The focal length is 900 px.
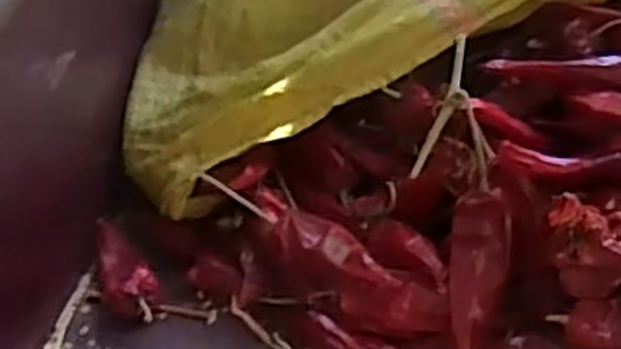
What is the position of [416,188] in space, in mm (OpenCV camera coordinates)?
(65, 9, 556)

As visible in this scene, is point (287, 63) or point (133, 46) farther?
point (133, 46)

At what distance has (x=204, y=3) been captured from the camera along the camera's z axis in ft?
2.232

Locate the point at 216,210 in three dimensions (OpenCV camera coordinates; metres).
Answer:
(-0.063, 0.025, 0.656)

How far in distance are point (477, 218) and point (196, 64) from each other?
0.893 ft

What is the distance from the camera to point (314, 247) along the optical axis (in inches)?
21.96

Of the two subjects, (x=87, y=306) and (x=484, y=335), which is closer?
(x=484, y=335)

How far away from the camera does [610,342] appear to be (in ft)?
1.488

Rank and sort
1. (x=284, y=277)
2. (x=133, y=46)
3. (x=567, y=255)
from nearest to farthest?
(x=567, y=255) → (x=284, y=277) → (x=133, y=46)

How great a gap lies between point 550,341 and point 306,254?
15.8 cm

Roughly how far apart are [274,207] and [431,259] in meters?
0.124

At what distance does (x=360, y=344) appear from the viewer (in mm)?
509

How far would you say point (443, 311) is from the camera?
1.672 feet

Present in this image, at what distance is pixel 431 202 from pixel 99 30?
24.7 centimetres

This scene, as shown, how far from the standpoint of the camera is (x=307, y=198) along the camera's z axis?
1.984 ft

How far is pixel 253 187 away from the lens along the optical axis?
0.603 meters

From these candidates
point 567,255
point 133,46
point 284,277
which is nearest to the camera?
point 567,255

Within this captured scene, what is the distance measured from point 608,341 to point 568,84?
0.542 ft

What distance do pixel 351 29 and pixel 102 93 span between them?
17.5 centimetres

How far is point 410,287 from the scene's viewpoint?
0.519 m

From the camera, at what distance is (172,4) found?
71.3 centimetres

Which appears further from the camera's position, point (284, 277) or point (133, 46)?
point (133, 46)

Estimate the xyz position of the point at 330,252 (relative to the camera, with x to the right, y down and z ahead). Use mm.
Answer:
(13, 47, 552)
